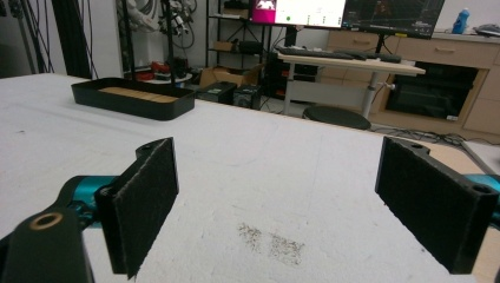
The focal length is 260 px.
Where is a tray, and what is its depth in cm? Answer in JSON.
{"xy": [160, 103], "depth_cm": 39.0}
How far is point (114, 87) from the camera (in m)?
0.51
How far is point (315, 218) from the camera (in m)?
0.22
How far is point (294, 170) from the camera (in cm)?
29.5
